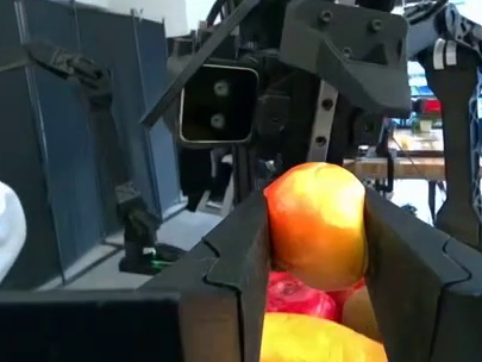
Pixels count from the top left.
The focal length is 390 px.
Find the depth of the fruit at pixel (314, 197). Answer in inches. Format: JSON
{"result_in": 3.2}
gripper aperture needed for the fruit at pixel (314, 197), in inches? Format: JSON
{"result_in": 0.8}
